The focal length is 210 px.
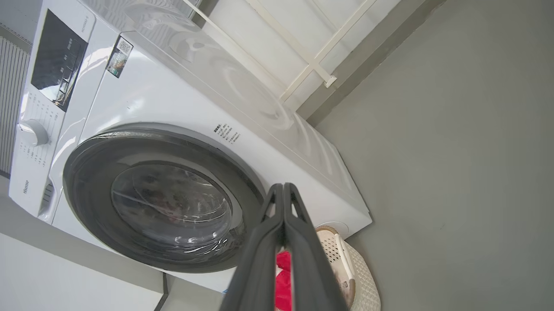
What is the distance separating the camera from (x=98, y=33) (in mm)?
341

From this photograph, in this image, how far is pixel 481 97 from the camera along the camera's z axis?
1.832 feet

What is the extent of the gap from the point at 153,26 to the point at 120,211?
46.3cm

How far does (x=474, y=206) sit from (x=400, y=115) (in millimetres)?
447

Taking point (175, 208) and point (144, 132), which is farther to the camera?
point (175, 208)

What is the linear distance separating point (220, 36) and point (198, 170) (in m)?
1.129

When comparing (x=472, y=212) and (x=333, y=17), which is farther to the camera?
(x=333, y=17)

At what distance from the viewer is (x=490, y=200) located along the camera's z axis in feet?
1.398

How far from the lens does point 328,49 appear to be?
120.0cm

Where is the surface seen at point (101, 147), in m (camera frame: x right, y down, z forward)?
(-0.342, -0.051, 0.412)

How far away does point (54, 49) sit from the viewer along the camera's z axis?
0.359 meters

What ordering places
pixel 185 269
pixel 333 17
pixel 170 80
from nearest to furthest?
pixel 170 80
pixel 185 269
pixel 333 17

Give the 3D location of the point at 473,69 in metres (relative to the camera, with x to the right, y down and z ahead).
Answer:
(0.611, -0.322, 0.622)

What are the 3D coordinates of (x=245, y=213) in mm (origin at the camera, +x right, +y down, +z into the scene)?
(-75, 100, 525)

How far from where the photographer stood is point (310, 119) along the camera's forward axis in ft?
4.180

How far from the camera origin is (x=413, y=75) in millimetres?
845

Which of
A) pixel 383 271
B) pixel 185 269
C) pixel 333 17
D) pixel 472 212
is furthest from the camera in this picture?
pixel 333 17

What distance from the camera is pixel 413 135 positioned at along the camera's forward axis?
67.9 cm

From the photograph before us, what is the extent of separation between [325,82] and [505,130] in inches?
37.88

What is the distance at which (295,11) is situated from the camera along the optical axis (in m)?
1.182

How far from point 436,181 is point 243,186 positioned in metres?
0.494

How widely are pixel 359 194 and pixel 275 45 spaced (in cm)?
104.3

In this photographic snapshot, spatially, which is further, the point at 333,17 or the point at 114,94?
the point at 333,17
